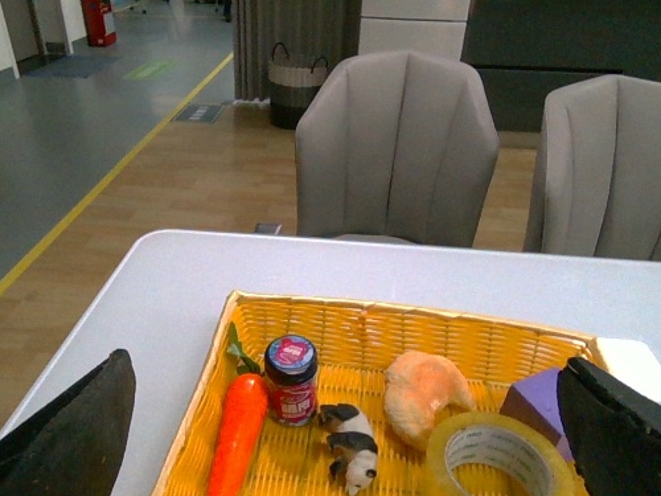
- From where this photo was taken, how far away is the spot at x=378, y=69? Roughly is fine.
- Around 109 centimetres
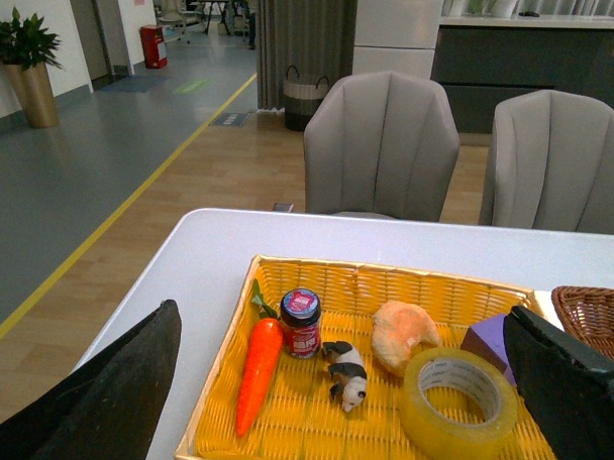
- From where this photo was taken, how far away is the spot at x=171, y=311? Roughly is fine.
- Around 9 centimetres
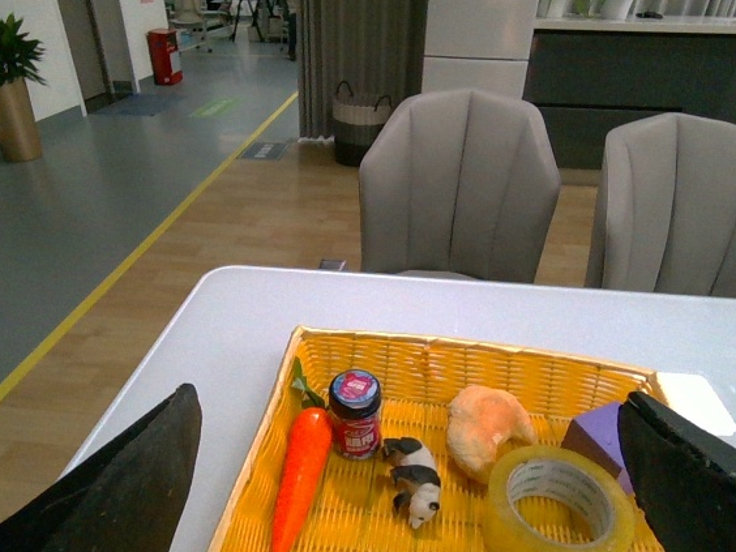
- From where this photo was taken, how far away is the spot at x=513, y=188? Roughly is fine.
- Around 108 centimetres
